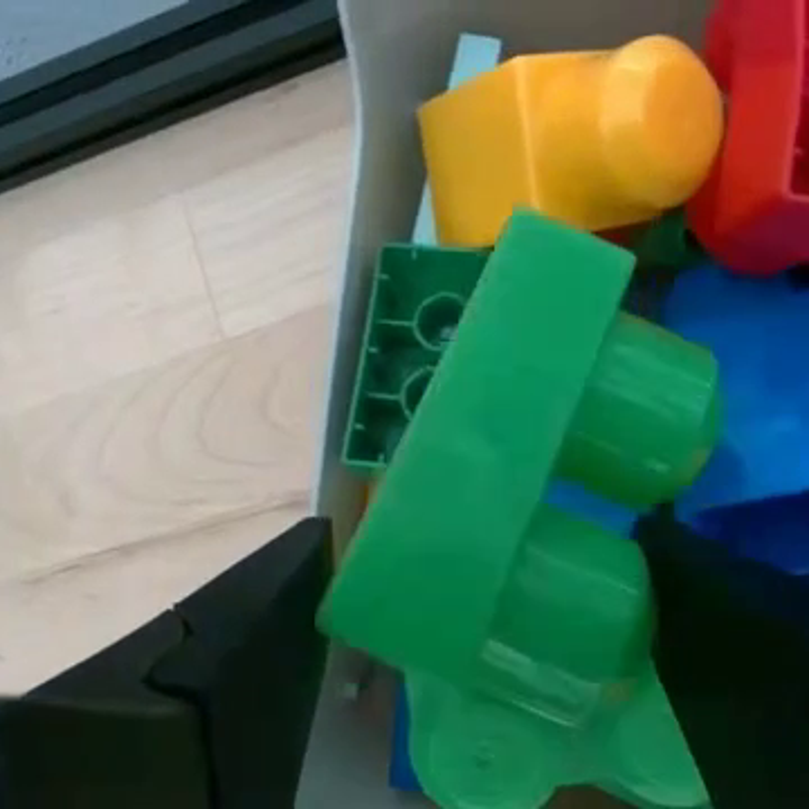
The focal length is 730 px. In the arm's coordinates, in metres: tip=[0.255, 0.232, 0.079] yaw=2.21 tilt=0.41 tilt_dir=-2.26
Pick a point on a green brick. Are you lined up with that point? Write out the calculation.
Green brick: pixel (517, 517)
Where the gripper would land: (477, 539)
Gap right in the picture ≈ 0.006 m
Gap up in the picture ≈ 0.006 m
Picture right, in the arm's axes = (cos(yaw), sin(yaw)) = (cos(2.21), sin(2.21)) = (-0.597, 0.803)
Picture up, in the arm's axes = (-sin(yaw), cos(yaw)) = (-0.803, -0.597)
Move = gap right × picture right + gap up × picture up = 0.006 × (-0.597, 0.803) + 0.006 × (-0.803, -0.597) = (-0.008, 0.001) m
Goal = tip + move = (0.255, 0.232) + (-0.008, 0.001) = (0.247, 0.233) m
Distance to move = √((-0.008)² + 0.001²) = 0.008 m
Lined up (within 0.02 m)? 0.008 < 0.02, so yes
